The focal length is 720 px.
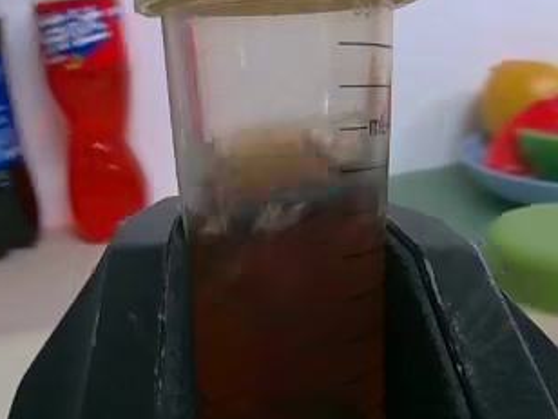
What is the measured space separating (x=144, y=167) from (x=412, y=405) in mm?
489

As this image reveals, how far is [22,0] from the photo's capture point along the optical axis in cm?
49.4

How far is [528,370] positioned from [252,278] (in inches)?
1.14

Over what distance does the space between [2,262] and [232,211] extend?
461mm

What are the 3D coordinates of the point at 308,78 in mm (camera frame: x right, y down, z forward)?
(3, -14, 76)

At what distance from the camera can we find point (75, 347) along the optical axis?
0.07m

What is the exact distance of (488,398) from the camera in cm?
6.4

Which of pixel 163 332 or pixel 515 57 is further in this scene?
pixel 515 57

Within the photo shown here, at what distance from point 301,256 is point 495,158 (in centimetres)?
44.5

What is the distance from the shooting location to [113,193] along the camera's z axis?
0.51 metres

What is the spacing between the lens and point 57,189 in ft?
1.76

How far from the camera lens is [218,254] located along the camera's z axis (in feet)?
0.27

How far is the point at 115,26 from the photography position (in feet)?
1.58

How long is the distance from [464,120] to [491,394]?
54.2 cm

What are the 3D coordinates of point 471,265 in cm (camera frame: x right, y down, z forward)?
(2.0, 0.6, 7.8)

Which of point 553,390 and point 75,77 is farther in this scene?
point 75,77

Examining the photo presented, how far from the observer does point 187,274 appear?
0.282 ft

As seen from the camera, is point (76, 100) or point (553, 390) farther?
point (76, 100)

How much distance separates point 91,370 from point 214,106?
0.03 m

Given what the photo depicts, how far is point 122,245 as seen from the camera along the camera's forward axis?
0.265 ft

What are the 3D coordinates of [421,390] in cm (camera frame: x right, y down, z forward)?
(1.4, 1.8, 7.3)
